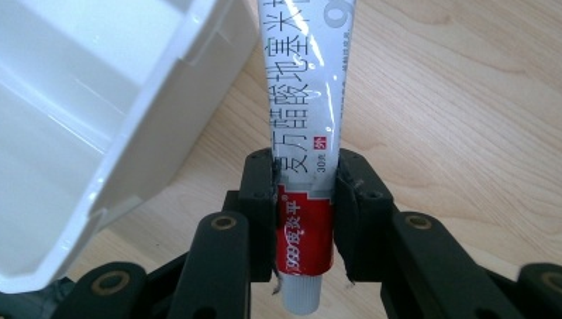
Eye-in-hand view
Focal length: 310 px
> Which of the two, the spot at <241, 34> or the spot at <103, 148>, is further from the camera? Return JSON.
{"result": "spot at <103, 148>"}
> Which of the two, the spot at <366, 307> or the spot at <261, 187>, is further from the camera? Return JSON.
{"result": "spot at <366, 307>"}
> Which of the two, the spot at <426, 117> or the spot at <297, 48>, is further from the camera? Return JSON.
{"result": "spot at <426, 117>"}
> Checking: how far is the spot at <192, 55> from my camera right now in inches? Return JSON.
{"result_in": 4.9}
